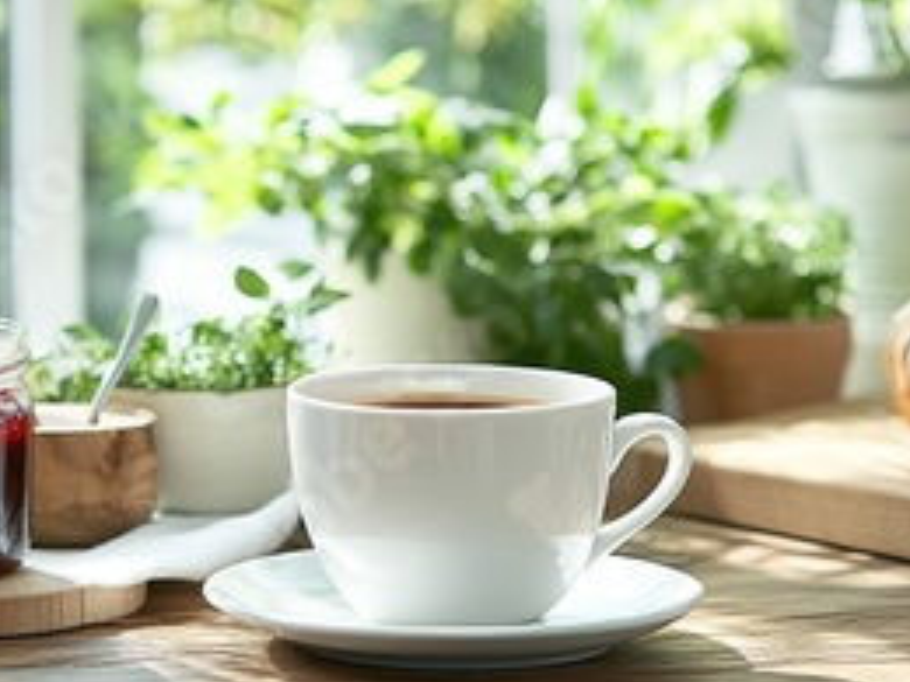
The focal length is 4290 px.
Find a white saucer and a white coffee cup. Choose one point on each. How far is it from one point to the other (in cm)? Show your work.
White saucer: pixel (453, 648), depth ≈ 135.7 cm
White coffee cup: pixel (467, 487), depth ≈ 135.0 cm
Gap in the image plane ≈ 5.1 cm
Depth gap = 135.7 − 135.0 = 0.7 cm
Total distance = √(gap in the image plane² + depth gap²) = √(5.1² + 0.7²) = 5.1 cm
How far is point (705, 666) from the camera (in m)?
1.389
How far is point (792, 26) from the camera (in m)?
2.104
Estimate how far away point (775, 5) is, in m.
2.112
